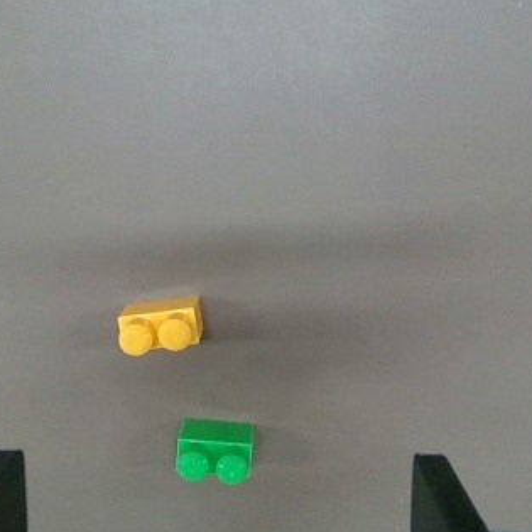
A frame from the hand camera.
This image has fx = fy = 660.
I need the width of the green two-stud brick. (in millimetres) A rough figure will do. The green two-stud brick: about 43 millimeters.
I'm curious how long the green two-stud brick is. (in millimetres) A rough figure will do. Probably 61 millimeters.
